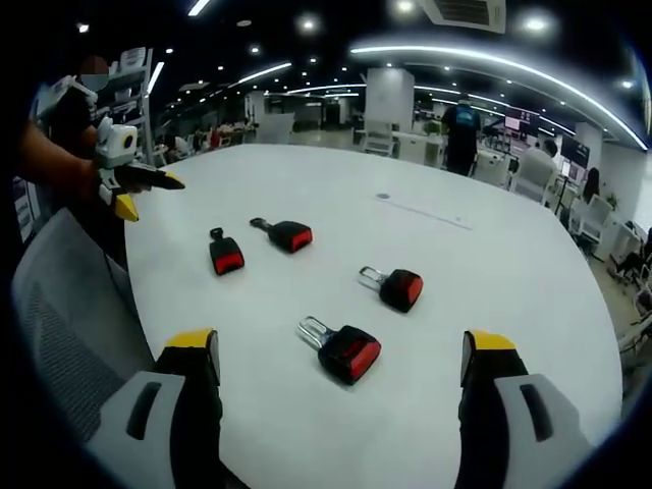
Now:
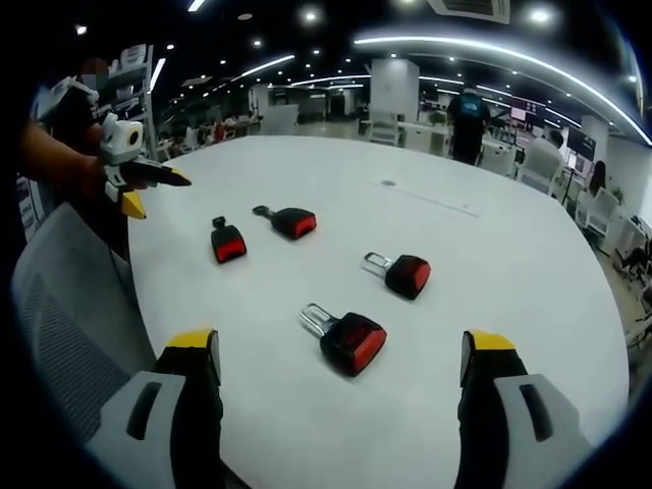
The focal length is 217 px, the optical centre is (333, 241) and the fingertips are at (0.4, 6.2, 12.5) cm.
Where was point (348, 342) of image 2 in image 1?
[345, 354]
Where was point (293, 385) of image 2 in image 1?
[292, 394]
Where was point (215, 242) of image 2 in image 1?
[213, 254]
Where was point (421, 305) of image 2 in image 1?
[414, 317]
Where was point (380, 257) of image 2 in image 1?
[375, 271]
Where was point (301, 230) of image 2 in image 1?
[297, 244]
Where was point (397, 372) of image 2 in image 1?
[392, 382]
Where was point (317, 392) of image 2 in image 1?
[315, 401]
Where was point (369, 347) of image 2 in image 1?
[365, 359]
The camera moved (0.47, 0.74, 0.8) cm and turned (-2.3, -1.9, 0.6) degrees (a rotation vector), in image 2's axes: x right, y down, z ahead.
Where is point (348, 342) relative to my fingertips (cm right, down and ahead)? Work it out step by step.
In image 1: (345, 354)
Lens distortion: small
Corrected for the turn = (345, 354) rotated by (2.3, 1.9, -0.6) degrees = (353, 343)
Shift in x = 353 − 348 = 5 px, too small to triangulate
Depth ≈ 17.2 cm
Right of the camera ≈ 1.3 cm
Down from the camera ≈ 8.7 cm
From the fingertips = (right, down, depth) − fingertips = (1.3, 8.7, 17.2) − (0.4, 6.2, 12.5) = (0.9, 2.5, 4.7) cm
Would the fingertips close on that exact spot? no
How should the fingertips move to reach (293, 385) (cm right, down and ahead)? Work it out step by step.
In image 1: (292, 394)
Lens distortion: too large to triangulate
Depth ≈ 15.9 cm
Right of the camera ≈ -3.5 cm
Down from the camera ≈ 12.8 cm
From the fingertips = (right, down, depth) − fingertips = (-3.5, 12.8, 15.9) − (0.4, 6.2, 12.5) = (-3.9, 6.6, 3.4) cm
Would the fingertips close on that exact spot? no
